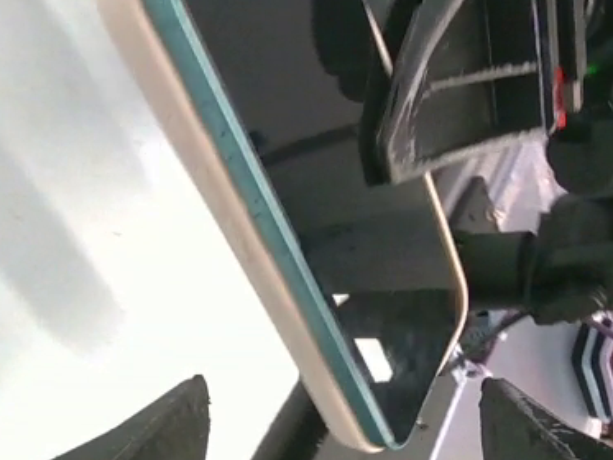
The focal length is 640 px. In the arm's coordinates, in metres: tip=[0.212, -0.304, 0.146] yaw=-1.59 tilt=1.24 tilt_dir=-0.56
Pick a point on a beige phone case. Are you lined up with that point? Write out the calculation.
Beige phone case: pixel (122, 10)
Going straight down, the gripper lands at: (18, 380)
Gap right in the picture ≈ -0.047 m (measured in the arm's xy plane; from this camera angle, the point appears right of the landing spot)
Gap up in the picture ≈ 0.076 m
Picture right, in the arm's axes = (cos(yaw), sin(yaw)) = (cos(-1.59), sin(-1.59)) = (-0.019, -1.000)
Picture up, in the arm's axes = (-sin(yaw), cos(yaw)) = (1.000, -0.019)
Move = gap right × picture right + gap up × picture up = -0.047 × (-0.019, -1.000) + 0.076 × (1.000, -0.019) = (0.077, 0.046) m
Goal = tip + move = (0.212, -0.304) + (0.077, 0.046) = (0.289, -0.258) m
Length of the move = √(0.077² + 0.046²) = 0.090 m
Lined up (within 0.02 m)? 0.090 ≥ 0.02, so no
